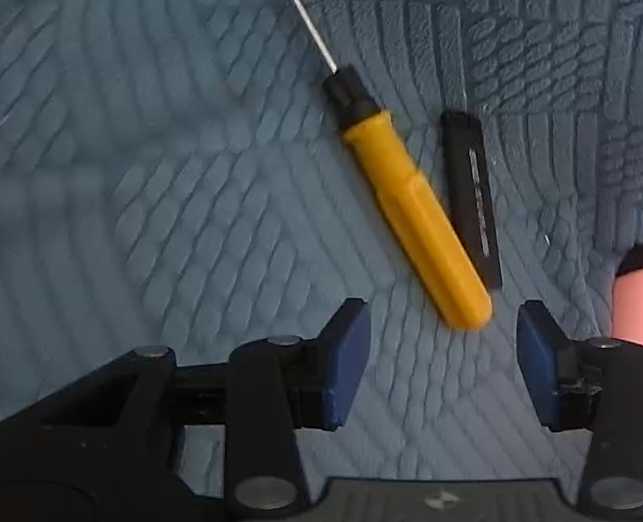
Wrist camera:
### How far does the yellow plastic-handled screwdriver at column 415, row 210 lie from the point of view of this shot?
approx. 22.5 cm

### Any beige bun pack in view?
nope

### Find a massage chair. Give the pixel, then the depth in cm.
not in frame

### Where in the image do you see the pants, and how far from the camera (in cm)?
not found

